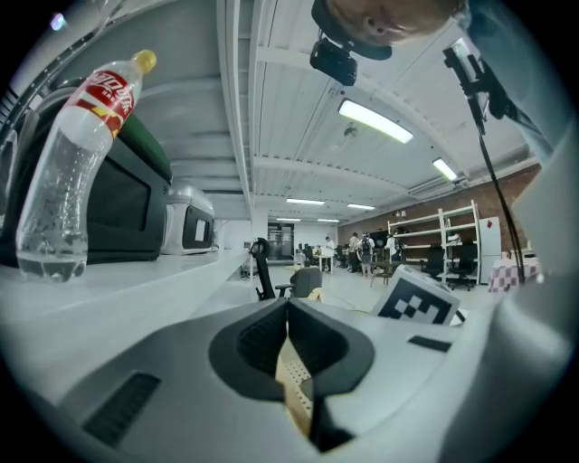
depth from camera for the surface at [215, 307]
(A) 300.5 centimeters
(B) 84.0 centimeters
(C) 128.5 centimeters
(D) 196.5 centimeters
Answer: (B)
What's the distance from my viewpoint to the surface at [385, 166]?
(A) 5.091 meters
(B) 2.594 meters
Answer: (B)
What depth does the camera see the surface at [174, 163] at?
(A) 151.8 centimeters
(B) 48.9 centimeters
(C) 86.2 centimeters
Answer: (B)
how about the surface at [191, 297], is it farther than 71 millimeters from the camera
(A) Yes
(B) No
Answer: (A)
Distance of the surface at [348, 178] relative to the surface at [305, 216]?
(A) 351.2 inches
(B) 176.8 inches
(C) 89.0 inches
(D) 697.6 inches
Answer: (C)
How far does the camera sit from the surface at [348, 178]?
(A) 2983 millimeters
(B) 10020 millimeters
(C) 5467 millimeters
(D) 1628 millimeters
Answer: (A)
